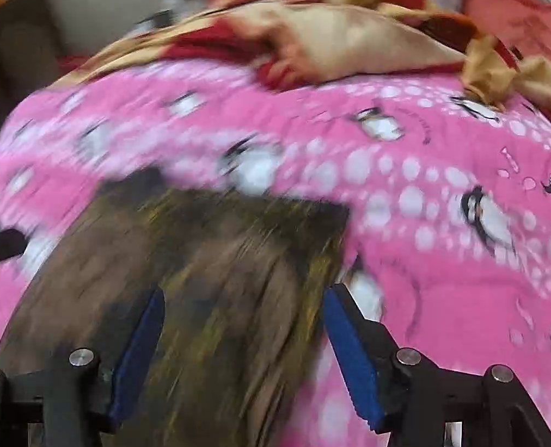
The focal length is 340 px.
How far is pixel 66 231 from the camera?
26.8cm

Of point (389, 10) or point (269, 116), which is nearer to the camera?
point (269, 116)

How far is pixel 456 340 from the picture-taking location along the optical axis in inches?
7.15

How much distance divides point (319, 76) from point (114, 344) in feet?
0.988

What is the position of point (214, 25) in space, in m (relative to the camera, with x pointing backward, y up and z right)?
(-0.384, 0.262, -0.075)

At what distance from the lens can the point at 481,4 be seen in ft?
1.766

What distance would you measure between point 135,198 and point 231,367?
0.579 feet

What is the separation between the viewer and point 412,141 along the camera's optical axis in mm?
243

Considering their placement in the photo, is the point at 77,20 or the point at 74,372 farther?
the point at 77,20

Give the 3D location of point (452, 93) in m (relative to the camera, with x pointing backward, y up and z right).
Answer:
(-0.292, 0.129, 0.185)

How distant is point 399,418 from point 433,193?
0.191 metres

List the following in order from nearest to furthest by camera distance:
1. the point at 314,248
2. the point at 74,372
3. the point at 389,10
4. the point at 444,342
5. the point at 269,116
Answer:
the point at 74,372
the point at 444,342
the point at 314,248
the point at 269,116
the point at 389,10

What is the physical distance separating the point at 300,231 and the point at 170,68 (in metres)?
0.276

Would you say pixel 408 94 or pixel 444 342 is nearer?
pixel 444 342

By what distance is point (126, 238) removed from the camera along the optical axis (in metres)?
0.257

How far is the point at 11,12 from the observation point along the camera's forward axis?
1.023 metres

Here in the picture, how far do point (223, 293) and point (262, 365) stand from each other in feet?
0.188

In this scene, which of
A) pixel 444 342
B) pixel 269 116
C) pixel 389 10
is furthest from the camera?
pixel 389 10

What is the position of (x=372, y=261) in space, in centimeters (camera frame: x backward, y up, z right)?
(-22.1, -2.6, 6.6)

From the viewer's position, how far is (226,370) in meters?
0.181

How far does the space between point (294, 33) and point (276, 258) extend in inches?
9.20

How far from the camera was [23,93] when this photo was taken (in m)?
1.494

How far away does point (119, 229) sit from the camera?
0.264m
